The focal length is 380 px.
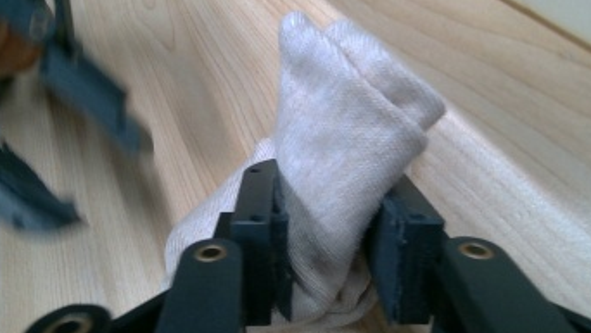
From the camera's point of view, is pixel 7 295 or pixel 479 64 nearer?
pixel 479 64

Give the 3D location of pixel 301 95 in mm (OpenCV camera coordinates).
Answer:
(1, -16, 83)

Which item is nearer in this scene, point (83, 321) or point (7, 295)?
point (83, 321)

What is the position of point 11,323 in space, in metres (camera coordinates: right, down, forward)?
(-0.118, 0.066, 0.153)

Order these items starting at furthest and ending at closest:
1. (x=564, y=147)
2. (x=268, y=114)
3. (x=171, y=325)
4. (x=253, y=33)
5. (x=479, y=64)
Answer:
(x=253, y=33), (x=268, y=114), (x=479, y=64), (x=564, y=147), (x=171, y=325)

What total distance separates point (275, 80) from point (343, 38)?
80 mm

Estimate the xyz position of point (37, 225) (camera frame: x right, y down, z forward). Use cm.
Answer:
(-7.6, 1.7, 10.9)

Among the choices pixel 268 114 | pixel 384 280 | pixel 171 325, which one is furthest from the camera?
pixel 268 114

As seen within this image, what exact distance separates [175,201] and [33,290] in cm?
7.5

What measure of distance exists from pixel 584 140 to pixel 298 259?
0.088 metres

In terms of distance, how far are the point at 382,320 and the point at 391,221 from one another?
0.124 ft

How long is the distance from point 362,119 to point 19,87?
0.863ft

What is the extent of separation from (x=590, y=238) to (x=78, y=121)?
222 mm

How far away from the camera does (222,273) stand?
6.0 centimetres

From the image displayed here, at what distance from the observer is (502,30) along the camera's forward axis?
130 millimetres

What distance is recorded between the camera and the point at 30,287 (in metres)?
0.158

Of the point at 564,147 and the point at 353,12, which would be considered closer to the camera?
the point at 564,147

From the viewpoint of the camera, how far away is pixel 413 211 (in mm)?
71

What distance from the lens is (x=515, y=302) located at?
55 mm

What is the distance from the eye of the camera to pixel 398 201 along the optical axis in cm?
7.5

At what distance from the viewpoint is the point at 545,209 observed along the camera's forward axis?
101 mm

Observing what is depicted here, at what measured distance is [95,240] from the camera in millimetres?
156

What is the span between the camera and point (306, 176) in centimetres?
8.2
